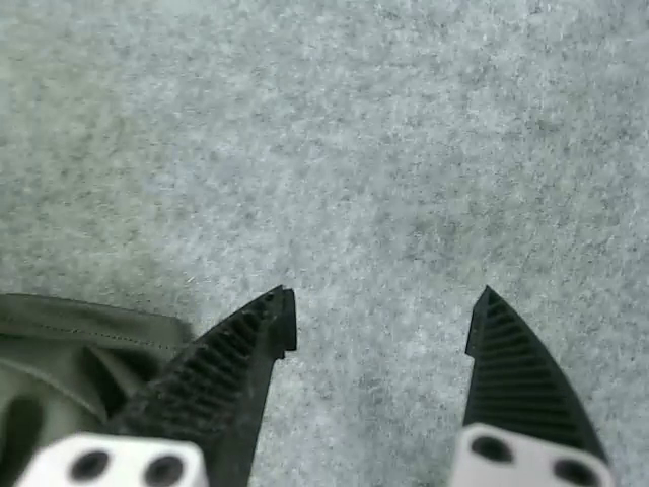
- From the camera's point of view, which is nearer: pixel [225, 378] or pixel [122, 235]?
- pixel [225, 378]
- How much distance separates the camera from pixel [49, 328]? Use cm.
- 17.7 cm
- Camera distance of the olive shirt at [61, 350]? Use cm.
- 16.4 cm
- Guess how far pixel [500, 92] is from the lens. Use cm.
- 17.7 cm
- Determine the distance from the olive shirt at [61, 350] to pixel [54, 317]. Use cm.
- 1.9 cm
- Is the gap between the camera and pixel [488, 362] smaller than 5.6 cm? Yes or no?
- no
